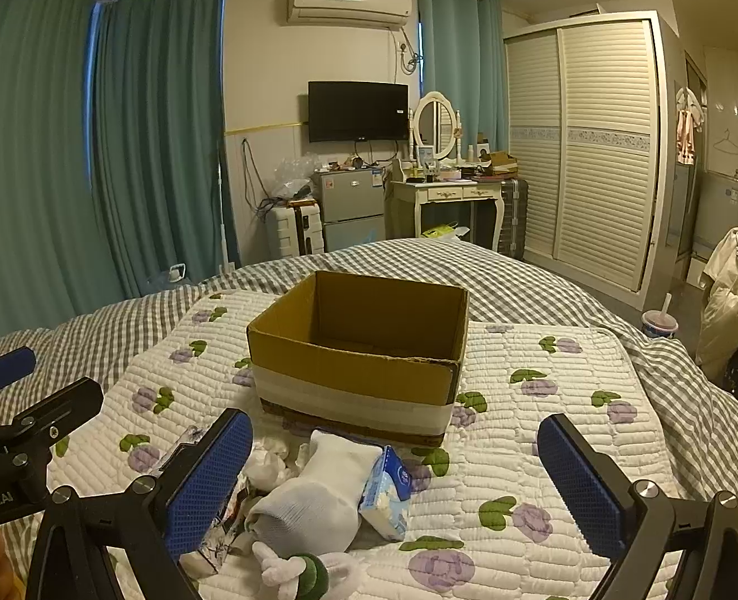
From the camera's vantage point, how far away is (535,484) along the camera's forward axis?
268 millimetres

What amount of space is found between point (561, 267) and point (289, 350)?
2.610 m

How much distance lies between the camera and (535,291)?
1.959ft

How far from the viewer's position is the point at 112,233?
173.5 cm

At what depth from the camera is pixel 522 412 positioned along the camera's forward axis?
1.154ft

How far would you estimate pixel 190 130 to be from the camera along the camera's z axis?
181.8 centimetres

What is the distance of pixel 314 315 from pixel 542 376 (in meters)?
0.330

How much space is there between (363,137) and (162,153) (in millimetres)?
1378

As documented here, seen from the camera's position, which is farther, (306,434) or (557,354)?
(557,354)

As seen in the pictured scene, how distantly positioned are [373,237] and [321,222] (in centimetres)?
35.4

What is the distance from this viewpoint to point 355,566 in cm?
17.5

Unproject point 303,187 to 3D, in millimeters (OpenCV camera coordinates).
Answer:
(-379, -642, 1870)

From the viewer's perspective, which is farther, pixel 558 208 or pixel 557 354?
pixel 558 208

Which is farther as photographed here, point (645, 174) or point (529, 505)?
point (645, 174)

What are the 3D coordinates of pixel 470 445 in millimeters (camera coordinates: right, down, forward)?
(103, 151, 323)

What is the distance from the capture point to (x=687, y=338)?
4.617 feet

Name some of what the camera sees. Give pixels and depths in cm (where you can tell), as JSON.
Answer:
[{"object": "small fridge", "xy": [350, 207], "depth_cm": 201.1}, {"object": "green band", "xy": [308, 575]}, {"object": "blue tissue packet", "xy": [389, 494], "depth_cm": 24.1}]

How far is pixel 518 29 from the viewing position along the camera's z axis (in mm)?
1985
